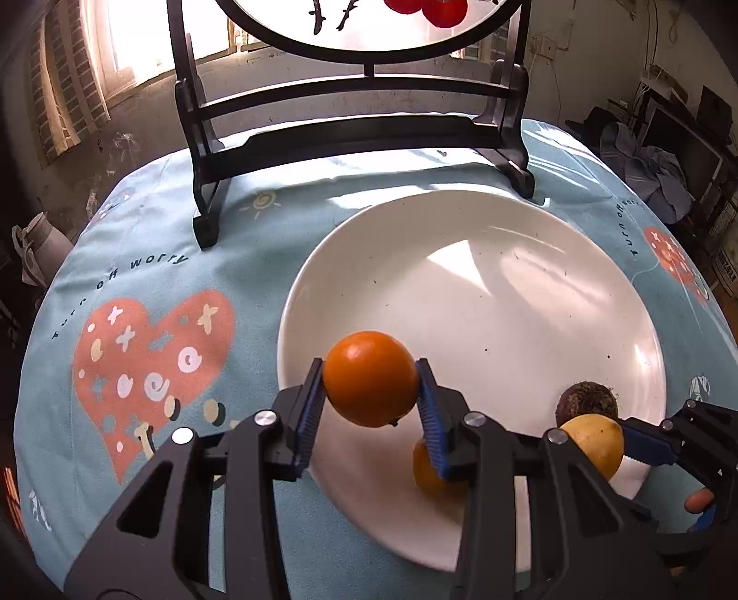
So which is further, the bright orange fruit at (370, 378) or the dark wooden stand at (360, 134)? The dark wooden stand, by depth.
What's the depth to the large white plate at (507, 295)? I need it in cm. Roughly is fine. 18cm or so.
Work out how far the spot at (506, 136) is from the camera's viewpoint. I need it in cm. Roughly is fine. Estimated at 28cm.
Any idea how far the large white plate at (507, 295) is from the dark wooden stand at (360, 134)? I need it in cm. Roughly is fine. It's about 21cm.
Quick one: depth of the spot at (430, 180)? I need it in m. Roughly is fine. About 0.28m.
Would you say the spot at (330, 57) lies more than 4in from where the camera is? Yep.
